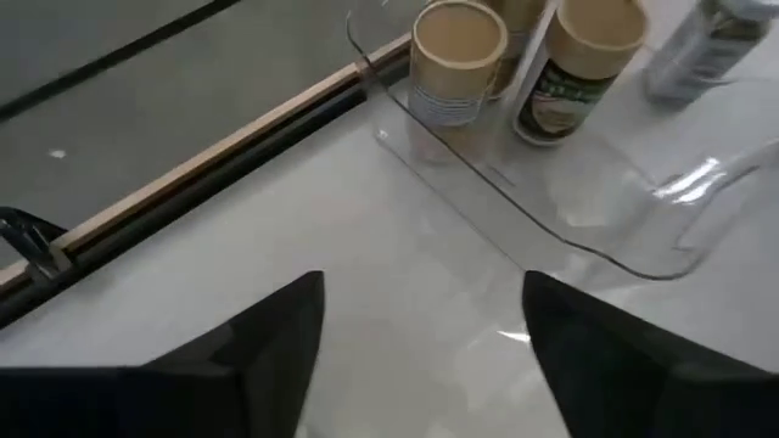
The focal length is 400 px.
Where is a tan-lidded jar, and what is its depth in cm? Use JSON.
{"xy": [597, 32], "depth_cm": 24.6}
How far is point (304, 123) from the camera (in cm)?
34.4
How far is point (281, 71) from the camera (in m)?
1.500
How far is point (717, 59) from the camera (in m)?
0.310
